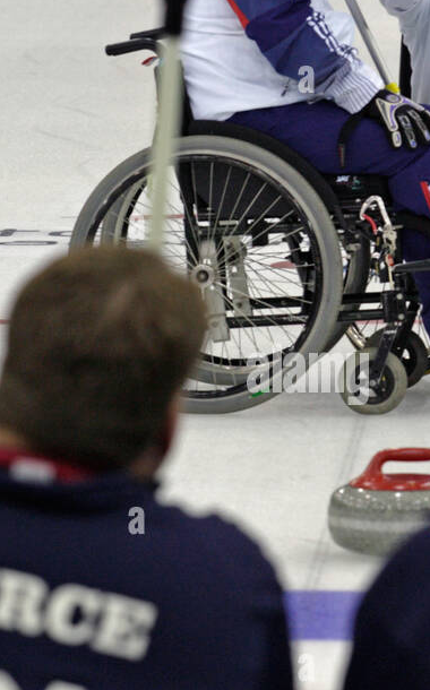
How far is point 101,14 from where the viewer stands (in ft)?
33.0

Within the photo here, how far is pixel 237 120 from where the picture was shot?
4587mm

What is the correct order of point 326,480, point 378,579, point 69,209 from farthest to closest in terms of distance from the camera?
point 69,209 > point 326,480 > point 378,579

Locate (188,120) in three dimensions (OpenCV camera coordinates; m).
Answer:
(-0.06, -0.49, 4.60)

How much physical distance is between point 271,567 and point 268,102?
277cm

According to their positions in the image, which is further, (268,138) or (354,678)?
(268,138)

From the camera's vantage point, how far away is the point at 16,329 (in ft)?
6.16

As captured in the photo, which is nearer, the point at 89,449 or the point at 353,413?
the point at 89,449

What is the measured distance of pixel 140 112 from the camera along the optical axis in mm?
8123

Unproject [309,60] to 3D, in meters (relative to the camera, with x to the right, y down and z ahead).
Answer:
(0.20, -0.59, 4.44)

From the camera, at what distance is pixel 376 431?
4.73 metres

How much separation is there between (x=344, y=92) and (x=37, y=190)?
2614 mm

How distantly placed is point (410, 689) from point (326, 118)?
291 centimetres

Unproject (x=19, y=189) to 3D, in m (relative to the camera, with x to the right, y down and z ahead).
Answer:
(-0.64, -0.51, 7.01)

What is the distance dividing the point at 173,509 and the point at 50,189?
5150 mm

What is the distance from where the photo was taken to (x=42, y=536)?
5.92 feet

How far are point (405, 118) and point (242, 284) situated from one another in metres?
0.51

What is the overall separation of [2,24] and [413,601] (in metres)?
8.38

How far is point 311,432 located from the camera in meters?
4.73

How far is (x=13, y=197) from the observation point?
691 cm

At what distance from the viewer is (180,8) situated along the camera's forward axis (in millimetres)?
3026

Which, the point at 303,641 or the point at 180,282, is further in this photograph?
the point at 303,641

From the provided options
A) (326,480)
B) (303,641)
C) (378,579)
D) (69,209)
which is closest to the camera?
(378,579)
